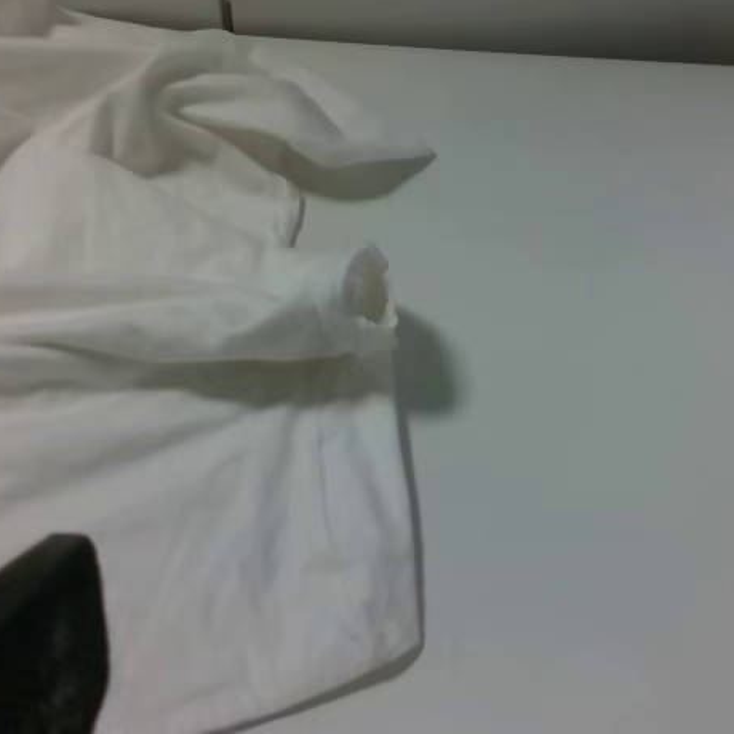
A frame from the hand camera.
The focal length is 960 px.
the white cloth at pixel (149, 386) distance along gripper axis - 12.0 in
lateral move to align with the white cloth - 5.3 in left
